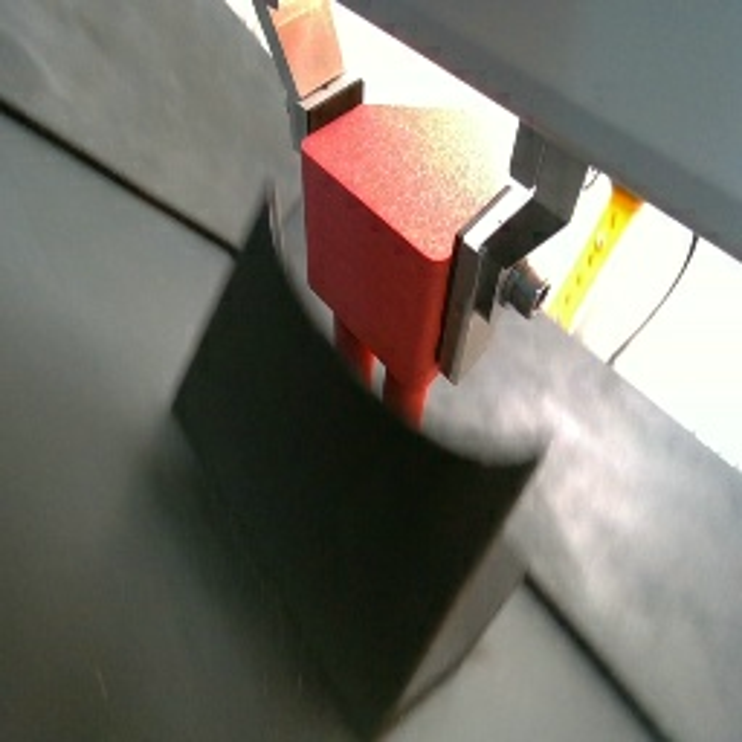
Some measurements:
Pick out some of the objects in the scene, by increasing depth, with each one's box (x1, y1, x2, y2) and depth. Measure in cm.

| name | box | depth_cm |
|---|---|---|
| black curved block | [174, 206, 536, 733] | 12.3 |
| yellow perforated strip | [548, 186, 641, 330] | 49.1 |

